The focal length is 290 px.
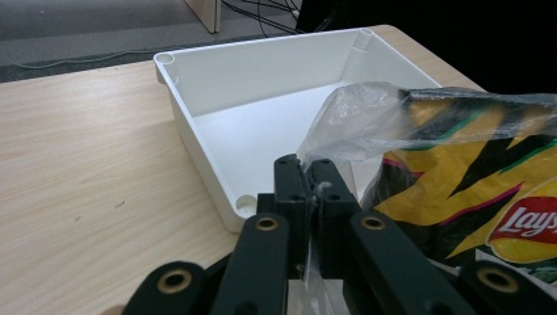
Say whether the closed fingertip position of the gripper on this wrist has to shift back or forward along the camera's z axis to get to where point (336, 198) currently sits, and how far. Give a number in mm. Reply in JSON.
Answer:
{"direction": "back", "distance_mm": 31}

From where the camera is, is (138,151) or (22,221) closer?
(22,221)

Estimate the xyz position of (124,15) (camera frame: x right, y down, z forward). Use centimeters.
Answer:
(-88.2, -81.9, 162.5)

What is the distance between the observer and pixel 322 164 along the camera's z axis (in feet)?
0.350

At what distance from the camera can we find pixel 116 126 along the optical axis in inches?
12.16

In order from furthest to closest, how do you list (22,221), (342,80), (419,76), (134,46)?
(134,46) → (342,80) → (419,76) → (22,221)

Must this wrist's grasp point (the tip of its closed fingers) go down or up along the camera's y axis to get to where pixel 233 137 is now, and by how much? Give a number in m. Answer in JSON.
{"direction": "up", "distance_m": 0.030}

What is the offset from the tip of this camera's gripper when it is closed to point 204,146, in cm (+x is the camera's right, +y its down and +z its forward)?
(-6.5, -1.5, 10.1)

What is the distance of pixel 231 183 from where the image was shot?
0.950 ft

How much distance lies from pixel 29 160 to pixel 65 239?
9.5 centimetres

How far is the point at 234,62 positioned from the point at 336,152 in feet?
0.743

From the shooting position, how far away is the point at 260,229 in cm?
7.1

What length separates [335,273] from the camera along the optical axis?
0.261 feet

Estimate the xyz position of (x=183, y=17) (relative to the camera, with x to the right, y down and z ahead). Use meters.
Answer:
(-0.577, -0.857, 1.737)

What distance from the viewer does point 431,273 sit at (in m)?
0.054

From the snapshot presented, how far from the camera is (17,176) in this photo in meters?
0.253

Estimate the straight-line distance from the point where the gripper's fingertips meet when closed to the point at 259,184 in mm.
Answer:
186

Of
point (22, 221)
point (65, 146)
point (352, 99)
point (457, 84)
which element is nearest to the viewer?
point (352, 99)

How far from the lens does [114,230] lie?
0.240m

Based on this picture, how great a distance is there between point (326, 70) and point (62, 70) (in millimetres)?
1345

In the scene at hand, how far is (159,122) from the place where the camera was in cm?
32.5

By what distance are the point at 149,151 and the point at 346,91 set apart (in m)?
0.227

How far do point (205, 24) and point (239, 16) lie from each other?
0.941ft

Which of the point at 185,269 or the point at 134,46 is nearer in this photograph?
the point at 185,269

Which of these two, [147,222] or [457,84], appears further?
[457,84]

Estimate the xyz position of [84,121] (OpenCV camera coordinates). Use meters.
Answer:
(-0.208, -0.039, 0.305)

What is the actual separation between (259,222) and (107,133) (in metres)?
0.291
